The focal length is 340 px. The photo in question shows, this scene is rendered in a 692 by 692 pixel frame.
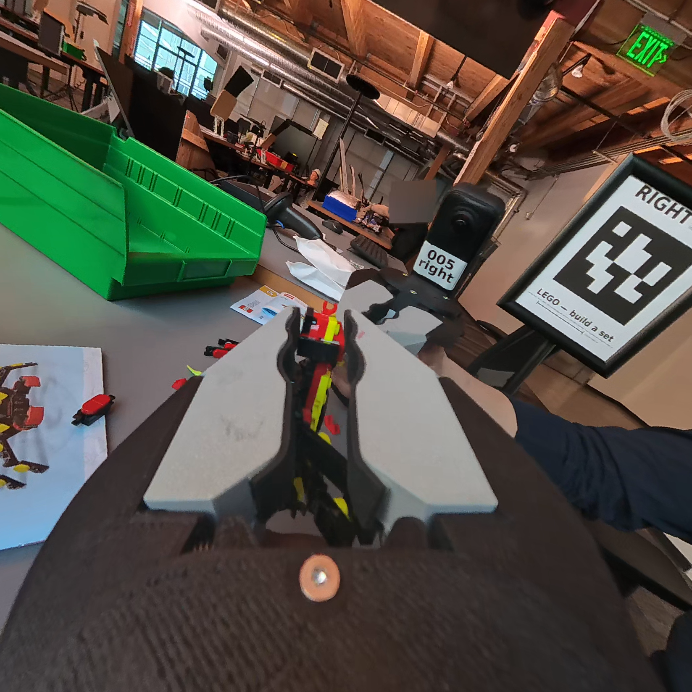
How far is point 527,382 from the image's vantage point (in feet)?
14.53

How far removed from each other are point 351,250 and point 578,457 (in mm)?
883

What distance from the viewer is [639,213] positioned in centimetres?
60.8

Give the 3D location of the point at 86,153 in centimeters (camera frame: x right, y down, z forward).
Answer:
(-36.1, -26.7, 43.8)

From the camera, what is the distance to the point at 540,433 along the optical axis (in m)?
0.39

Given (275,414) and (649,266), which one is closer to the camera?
(275,414)

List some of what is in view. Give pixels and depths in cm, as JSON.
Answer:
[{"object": "brick model", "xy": [322, 331], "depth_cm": 13.3}]

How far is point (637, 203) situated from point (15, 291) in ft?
2.77

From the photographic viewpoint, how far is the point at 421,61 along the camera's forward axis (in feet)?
16.35

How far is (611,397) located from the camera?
4564mm

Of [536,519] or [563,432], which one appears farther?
[563,432]

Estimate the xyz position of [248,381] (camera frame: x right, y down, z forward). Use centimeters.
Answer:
(-2.7, 0.9, 9.0)

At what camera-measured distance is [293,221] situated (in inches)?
29.66

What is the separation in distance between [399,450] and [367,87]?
14.709 ft

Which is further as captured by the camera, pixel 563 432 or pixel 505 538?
pixel 563 432

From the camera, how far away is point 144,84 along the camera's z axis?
27.01 inches

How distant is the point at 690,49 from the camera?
2.97m

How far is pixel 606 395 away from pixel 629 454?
5284 mm
